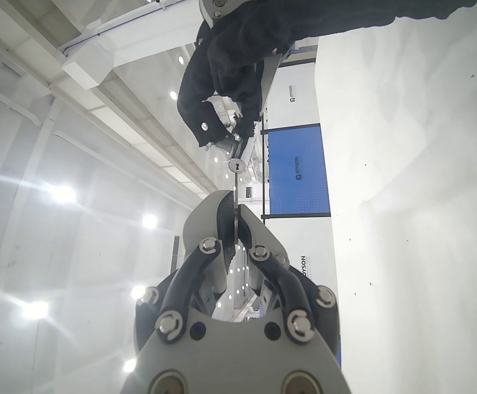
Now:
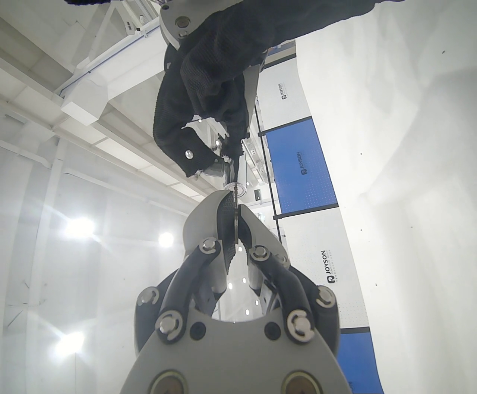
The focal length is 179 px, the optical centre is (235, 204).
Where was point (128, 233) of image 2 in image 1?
[111, 208]
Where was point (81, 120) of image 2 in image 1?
[81, 83]
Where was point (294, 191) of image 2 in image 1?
[286, 195]
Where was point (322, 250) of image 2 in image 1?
[303, 256]
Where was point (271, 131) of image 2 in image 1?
[274, 131]
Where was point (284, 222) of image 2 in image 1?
[272, 223]
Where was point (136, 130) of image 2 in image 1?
[137, 103]
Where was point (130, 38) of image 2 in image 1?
[147, 8]
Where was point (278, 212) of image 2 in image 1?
[266, 212]
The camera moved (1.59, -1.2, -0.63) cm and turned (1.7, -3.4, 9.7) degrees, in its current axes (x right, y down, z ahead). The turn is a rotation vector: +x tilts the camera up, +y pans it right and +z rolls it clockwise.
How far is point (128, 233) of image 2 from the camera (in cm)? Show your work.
Match in image 1: (111, 208)
Lens distortion: small
Corrected for the turn = (111, 208) rotated by (-1.7, 3.4, -9.7) degrees = (129, 232)
Shift in x = 129 - 128 = 1 px, too small to triangulate
Depth by eye: about 443.7 cm
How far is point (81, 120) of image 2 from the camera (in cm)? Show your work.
Match in image 1: (81, 83)
Lens distortion: too large to triangulate
Depth by eye: about 381.3 cm
